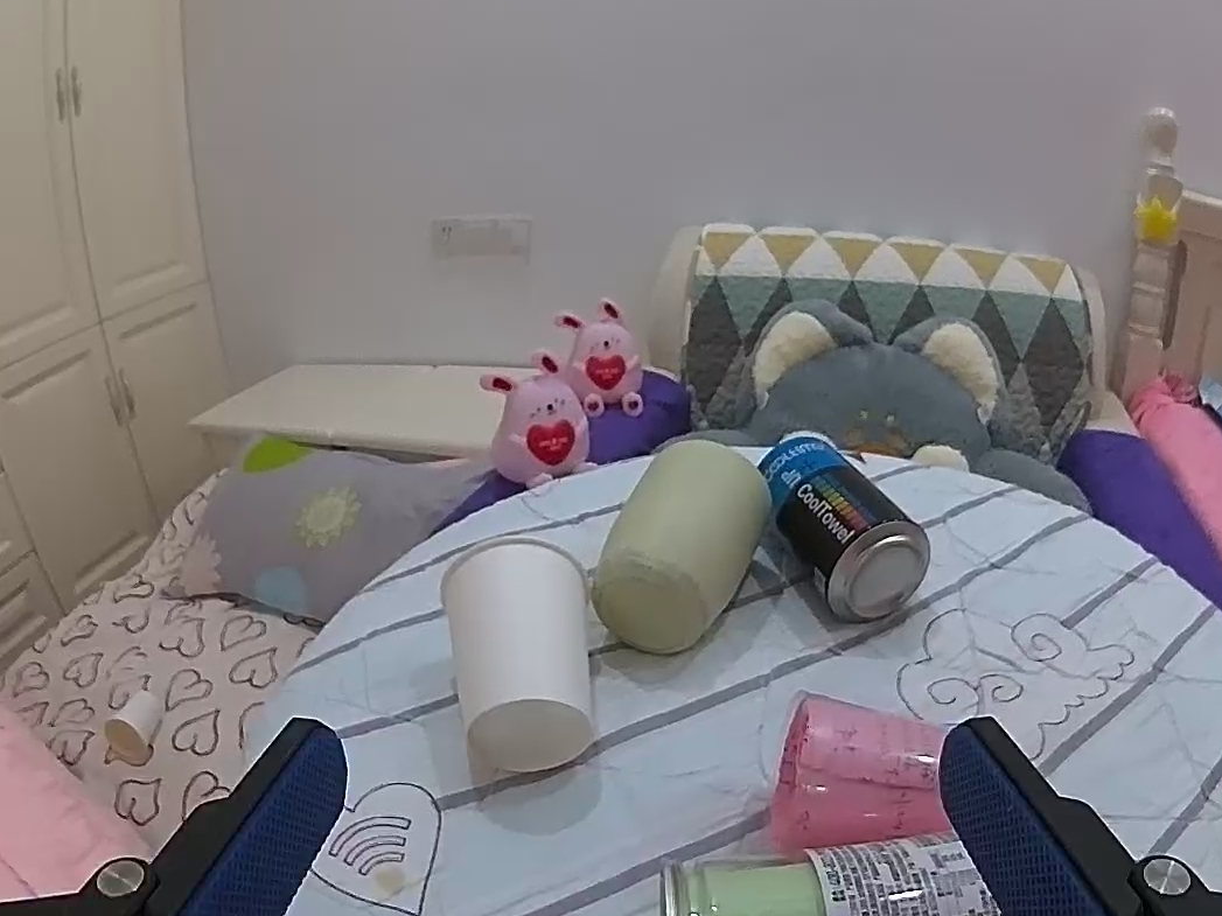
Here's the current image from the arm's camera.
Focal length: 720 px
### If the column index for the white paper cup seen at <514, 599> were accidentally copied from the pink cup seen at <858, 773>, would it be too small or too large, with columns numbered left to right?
too large

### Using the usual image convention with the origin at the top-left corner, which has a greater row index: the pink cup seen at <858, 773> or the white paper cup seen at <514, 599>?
the pink cup

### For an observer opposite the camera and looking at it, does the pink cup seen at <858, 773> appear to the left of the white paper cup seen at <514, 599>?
yes

